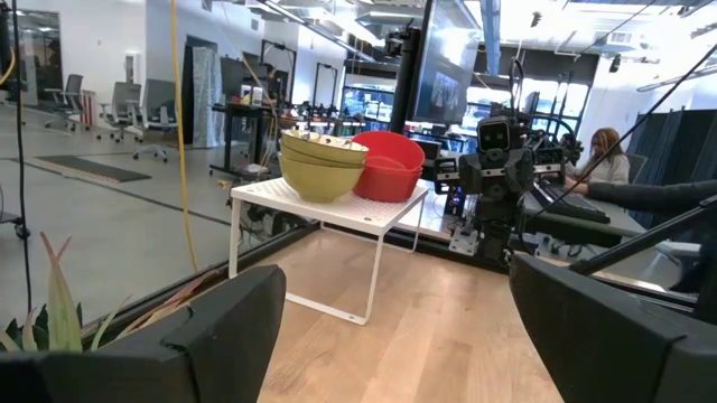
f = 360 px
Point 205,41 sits 13.9 feet from the camera.
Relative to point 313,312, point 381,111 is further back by 11.0 feet.
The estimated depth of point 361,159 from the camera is 1.5 feet.
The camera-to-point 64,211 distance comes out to 8.7 feet.
